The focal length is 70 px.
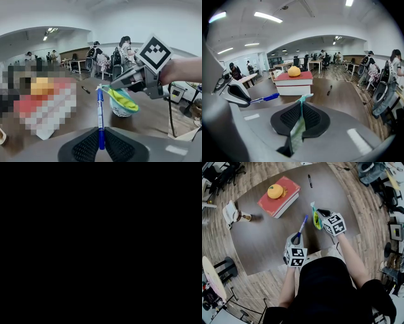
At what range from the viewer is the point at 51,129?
0.205 m

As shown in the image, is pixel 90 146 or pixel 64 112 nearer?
pixel 90 146

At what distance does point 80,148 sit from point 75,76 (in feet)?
12.375

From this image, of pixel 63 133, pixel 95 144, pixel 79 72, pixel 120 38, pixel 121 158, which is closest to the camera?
pixel 121 158

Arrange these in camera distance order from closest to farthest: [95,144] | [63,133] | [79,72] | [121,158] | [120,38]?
[121,158]
[95,144]
[63,133]
[120,38]
[79,72]

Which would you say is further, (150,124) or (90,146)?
(150,124)

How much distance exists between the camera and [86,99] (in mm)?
431

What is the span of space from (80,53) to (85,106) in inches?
178.75

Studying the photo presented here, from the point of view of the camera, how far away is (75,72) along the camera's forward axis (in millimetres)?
4373

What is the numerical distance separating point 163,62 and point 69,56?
5772 millimetres

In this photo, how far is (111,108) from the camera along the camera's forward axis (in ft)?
1.148

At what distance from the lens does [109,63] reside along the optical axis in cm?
289.2

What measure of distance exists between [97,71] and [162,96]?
11.254 feet

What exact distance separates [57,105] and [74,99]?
0.389 feet

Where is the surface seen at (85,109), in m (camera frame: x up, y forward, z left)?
(-0.148, 0.351, 0.083)

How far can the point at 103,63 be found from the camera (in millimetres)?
2776

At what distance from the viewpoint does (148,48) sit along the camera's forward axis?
0.131 m

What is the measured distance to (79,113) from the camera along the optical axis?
321 millimetres

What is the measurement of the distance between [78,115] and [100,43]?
3430 mm

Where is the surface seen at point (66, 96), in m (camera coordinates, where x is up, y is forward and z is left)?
(-0.071, 0.306, 0.164)

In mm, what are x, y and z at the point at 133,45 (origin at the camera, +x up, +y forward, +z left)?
(1311, 2338, -1143)

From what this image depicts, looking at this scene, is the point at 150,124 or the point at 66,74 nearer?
the point at 150,124

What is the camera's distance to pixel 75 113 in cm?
31.8
